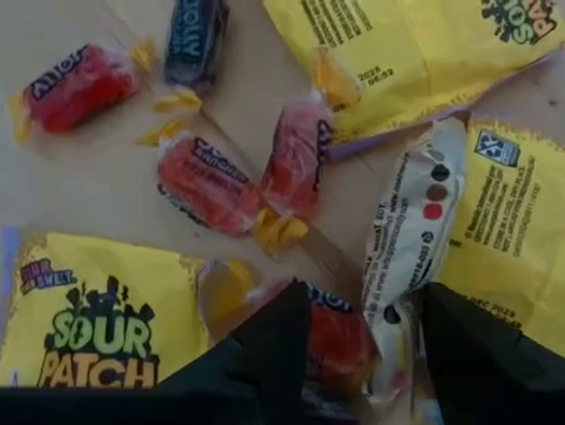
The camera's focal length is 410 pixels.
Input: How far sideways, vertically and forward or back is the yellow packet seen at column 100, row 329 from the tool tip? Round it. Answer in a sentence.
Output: The fingertips need to go 0.07 metres to the left, 0.01 metres down and 0.00 metres forward.
